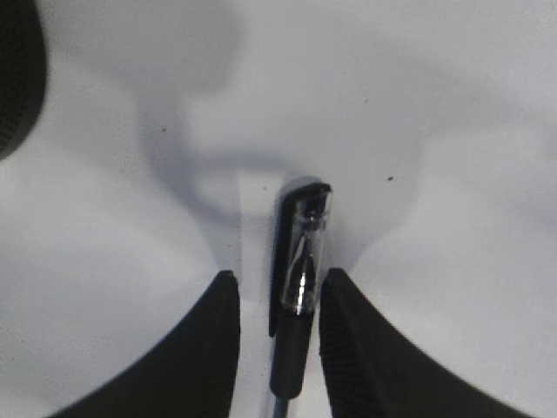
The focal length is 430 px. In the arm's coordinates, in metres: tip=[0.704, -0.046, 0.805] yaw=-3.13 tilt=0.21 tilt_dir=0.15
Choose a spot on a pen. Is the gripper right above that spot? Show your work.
Pen: pixel (301, 279)
Going straight down, the gripper lands at: (276, 281)
Error right in the image ≈ 0.008 m
Error up in the image ≈ 0.003 m
Image right, in the arm's axes = (cos(yaw), sin(yaw)) = (cos(-3.13), sin(-3.13)) = (-1.000, -0.012)
Image up, in the arm's axes = (-sin(yaw), cos(yaw)) = (0.012, -1.000)
Move = error right * image right + error up * image up = 0.008 * (-1.000, -0.012) + 0.003 * (0.012, -1.000) = (-0.008, -0.003) m
Target = tip + move = (0.704, -0.046) + (-0.008, -0.003) = (0.696, -0.049) m
Length of the move = sqrt((-0.008)^2 + (-0.003)^2) = 0.009 m
Lined up (within 0.02 m)? 0.009 < 0.02, so yes
